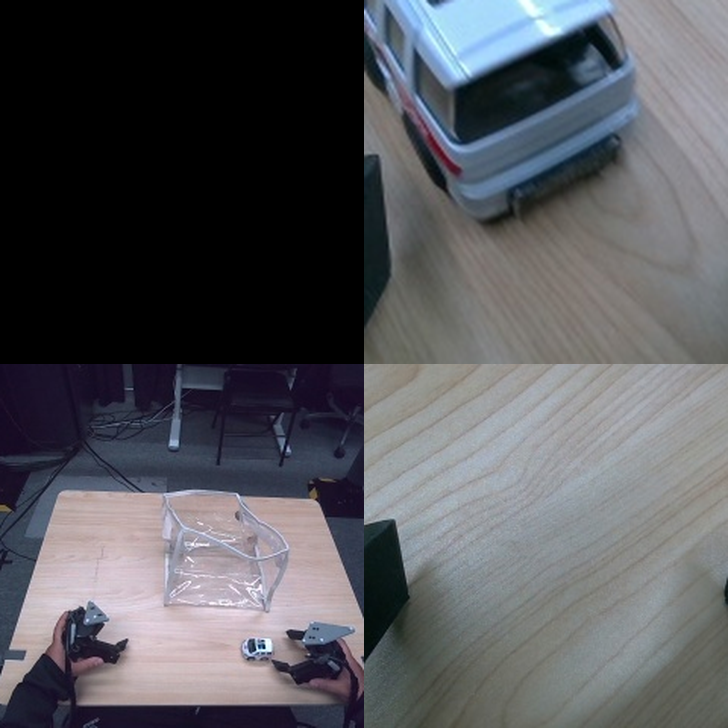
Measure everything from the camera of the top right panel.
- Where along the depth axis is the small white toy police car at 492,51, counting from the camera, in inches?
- Around 3.1 in.
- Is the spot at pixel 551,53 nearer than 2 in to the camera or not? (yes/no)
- No.
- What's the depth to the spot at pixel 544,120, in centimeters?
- Around 9.0 cm.
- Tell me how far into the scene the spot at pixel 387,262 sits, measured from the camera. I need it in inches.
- Around 4.0 in.
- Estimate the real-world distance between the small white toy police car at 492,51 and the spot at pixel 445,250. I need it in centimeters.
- Around 4.4 cm.
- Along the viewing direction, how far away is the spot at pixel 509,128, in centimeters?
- Around 8.8 cm.
